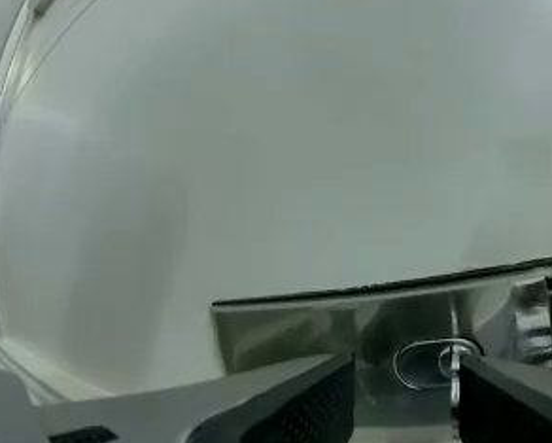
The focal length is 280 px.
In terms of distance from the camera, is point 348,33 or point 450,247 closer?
point 450,247

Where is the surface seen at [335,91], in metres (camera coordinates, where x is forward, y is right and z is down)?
(0.148, 0.028, -0.071)

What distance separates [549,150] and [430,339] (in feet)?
0.347

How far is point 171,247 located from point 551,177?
0.229 metres

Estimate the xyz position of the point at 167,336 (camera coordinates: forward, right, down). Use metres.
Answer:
(0.210, -0.081, 0.079)

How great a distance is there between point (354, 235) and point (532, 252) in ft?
0.282

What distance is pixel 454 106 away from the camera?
111 mm

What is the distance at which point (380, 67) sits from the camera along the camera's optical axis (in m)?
0.134

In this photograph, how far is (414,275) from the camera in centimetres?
11.9

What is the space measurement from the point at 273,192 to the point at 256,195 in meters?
0.012

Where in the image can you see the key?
(454, 385)

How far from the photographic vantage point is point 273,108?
6.66 inches

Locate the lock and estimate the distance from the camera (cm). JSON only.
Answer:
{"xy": [422, 360], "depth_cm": 10.8}

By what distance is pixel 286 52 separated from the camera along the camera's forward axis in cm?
16.9

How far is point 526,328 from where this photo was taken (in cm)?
8.2

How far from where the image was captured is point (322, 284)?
0.146 m

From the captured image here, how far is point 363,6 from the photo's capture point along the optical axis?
142 mm

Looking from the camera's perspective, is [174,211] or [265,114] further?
[174,211]

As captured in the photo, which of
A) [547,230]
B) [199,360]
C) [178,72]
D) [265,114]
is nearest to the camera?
[547,230]
